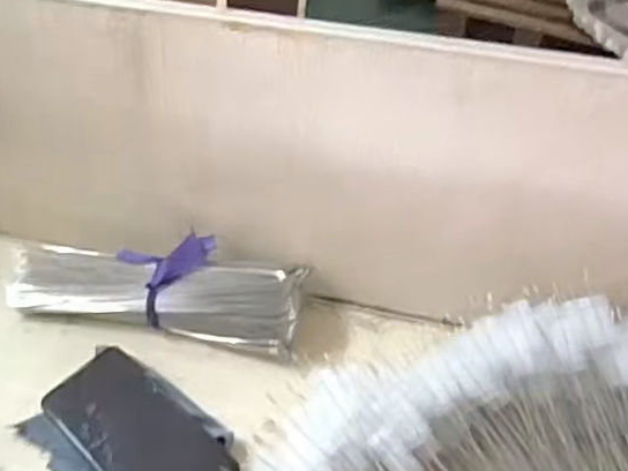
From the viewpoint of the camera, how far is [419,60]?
0.515 metres

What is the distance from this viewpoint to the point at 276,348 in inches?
22.73

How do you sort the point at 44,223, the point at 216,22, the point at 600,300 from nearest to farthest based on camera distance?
the point at 216,22 < the point at 600,300 < the point at 44,223

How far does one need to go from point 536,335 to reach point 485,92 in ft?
0.639

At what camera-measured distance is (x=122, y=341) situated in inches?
23.73

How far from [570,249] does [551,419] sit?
137 mm

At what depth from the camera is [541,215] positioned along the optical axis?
567 millimetres

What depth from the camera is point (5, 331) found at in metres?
0.598

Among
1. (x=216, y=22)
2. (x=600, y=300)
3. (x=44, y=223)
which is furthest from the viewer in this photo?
(x=44, y=223)

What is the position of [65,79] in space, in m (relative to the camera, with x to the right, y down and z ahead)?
(-0.215, -0.136, 0.586)

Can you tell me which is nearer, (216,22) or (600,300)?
(216,22)

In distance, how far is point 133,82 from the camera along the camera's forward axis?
22.34 inches

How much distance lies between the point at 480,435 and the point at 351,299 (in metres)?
0.187

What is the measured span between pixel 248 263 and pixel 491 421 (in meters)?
0.260

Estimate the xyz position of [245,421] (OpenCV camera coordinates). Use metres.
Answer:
(-0.056, 0.151, 0.554)

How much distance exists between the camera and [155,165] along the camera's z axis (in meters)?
0.621

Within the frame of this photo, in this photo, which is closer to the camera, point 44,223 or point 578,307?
point 578,307

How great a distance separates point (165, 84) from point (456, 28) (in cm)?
239.4

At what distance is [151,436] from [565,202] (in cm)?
37.1

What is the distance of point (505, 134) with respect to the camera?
534mm

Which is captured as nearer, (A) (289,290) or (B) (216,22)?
(B) (216,22)

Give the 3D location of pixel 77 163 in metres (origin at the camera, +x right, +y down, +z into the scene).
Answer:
(-0.225, -0.069, 0.645)

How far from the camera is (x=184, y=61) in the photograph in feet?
1.766
